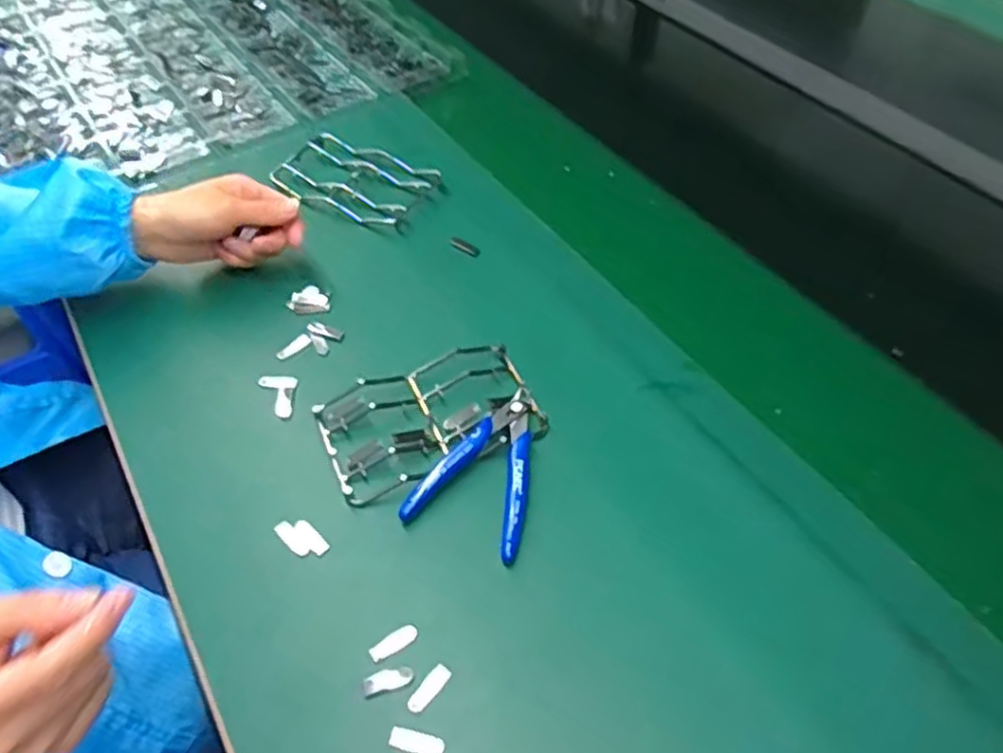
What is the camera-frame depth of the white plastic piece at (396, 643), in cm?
42.4
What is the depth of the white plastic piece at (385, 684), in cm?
41.0
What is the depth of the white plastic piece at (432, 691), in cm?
40.8
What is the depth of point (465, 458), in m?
0.484
